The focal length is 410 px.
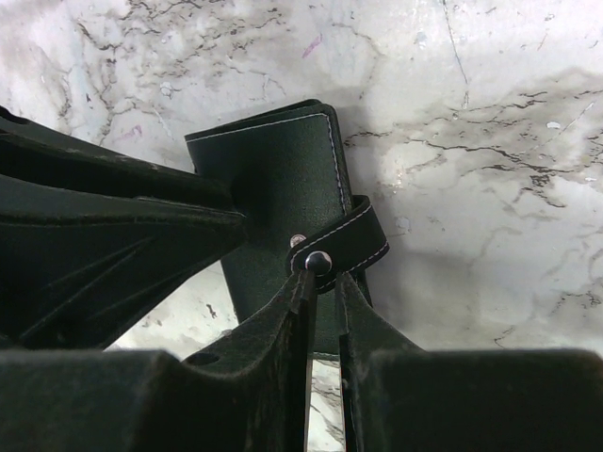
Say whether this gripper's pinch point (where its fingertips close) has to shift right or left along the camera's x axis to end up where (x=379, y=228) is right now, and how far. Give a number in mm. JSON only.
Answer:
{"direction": "right", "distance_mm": 20}

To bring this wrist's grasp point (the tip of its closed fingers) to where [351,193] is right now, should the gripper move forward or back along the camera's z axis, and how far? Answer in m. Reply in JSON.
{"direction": "forward", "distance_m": 0.019}

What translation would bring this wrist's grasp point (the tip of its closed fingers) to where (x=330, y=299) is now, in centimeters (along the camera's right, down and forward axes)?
(0.3, 1.0, 1.6)

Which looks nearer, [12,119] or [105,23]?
[12,119]

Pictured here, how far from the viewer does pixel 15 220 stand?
11.2cm

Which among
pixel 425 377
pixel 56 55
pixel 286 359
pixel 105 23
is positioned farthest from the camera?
pixel 56 55

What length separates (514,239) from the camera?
0.139 metres

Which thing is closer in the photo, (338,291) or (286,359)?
(286,359)

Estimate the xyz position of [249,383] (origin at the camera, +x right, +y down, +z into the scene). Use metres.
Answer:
(-0.007, 0.020, 0.053)

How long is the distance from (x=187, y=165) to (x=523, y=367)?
20.1cm

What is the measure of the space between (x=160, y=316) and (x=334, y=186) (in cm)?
17.4

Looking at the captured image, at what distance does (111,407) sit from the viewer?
0.032m

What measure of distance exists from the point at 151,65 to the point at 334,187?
4.57 inches

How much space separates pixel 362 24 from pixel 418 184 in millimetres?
61

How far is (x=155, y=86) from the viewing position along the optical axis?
8.08 inches

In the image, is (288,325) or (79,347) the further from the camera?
(79,347)

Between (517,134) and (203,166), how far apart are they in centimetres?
12.8

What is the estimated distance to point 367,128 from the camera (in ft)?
0.509

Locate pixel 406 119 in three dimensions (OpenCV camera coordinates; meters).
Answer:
(0.038, -0.039, 0.146)

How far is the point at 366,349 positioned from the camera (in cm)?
7.7

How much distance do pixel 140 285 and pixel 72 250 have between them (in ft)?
0.094

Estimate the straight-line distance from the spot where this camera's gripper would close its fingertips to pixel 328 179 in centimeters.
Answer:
3.7

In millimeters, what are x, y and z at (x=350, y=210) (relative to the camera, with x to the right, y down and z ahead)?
(18, -6, 151)

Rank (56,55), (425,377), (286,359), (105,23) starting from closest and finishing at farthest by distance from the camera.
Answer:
1. (425,377)
2. (286,359)
3. (105,23)
4. (56,55)

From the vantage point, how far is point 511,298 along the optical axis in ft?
0.482

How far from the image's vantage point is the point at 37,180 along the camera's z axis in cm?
14.5

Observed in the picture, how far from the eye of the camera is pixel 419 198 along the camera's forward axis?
153 mm
